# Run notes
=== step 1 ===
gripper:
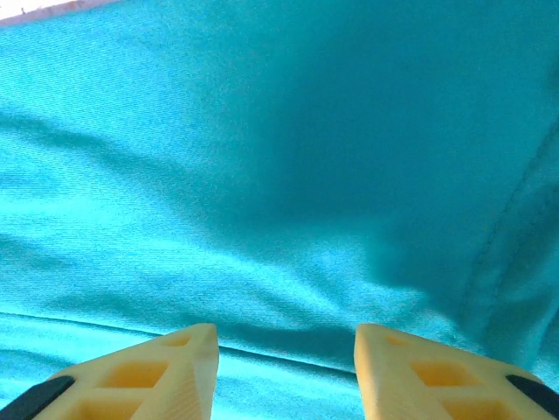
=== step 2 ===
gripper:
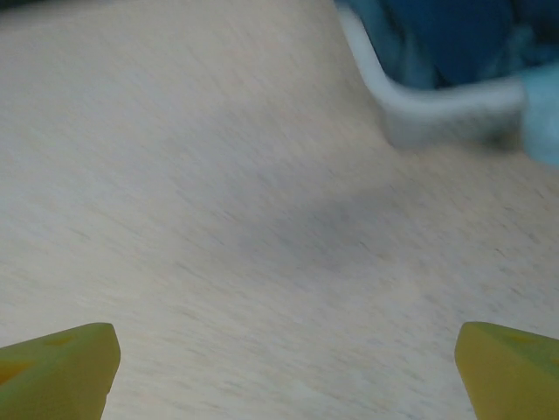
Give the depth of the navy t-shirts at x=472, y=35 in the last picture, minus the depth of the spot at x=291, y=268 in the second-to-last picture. 10.8 cm
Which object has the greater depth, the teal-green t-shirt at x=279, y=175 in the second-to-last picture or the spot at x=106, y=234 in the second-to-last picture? the spot at x=106, y=234 in the second-to-last picture
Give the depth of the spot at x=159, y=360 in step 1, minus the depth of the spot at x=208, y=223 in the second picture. -22.9 cm
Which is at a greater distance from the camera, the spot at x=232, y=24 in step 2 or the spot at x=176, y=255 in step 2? the spot at x=232, y=24 in step 2
